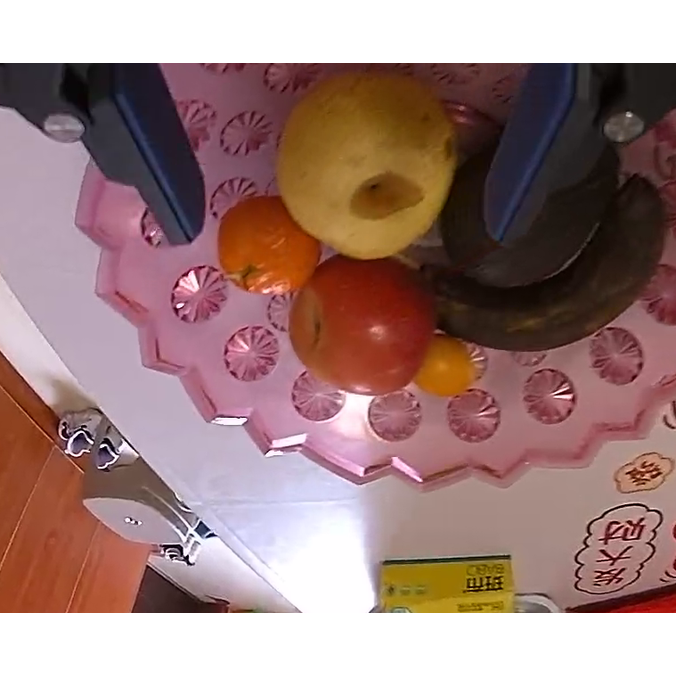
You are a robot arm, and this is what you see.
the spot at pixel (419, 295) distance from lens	23.7 cm
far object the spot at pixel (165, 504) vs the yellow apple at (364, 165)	the spot at pixel (165, 504)
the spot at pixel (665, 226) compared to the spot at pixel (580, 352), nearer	the spot at pixel (665, 226)
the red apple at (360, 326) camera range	22.9 cm
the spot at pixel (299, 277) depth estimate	23.0 cm
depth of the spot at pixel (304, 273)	22.9 cm
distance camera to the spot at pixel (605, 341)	24.3 cm
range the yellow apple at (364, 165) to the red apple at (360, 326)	7.4 cm
